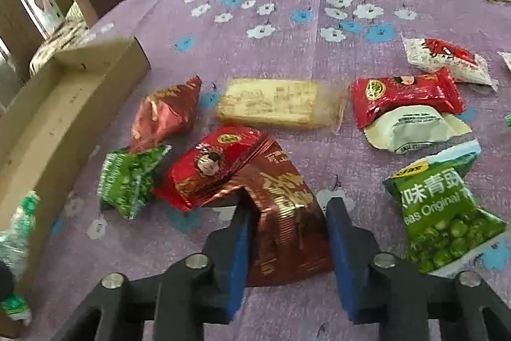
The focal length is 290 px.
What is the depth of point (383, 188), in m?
0.142
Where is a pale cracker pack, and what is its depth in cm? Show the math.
Position in the image: (278, 103)
Edge pixels: (218, 101), (346, 105)
Span in pixels = sqrt((346 - 218)**2 + (105 - 101)**2) = 128 px
Actual span ~ 8.5 cm
Distance from the camera = focal length * actual span / span in pixels = 290 * 8.5 / 128 = 19.3 cm
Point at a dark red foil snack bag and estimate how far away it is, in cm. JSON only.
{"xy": [288, 226], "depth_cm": 10.6}
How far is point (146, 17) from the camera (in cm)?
35.2
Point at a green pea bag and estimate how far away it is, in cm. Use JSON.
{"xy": [446, 212], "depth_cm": 10.0}
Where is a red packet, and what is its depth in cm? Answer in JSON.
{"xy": [404, 96], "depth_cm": 15.6}
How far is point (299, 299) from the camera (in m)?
0.115
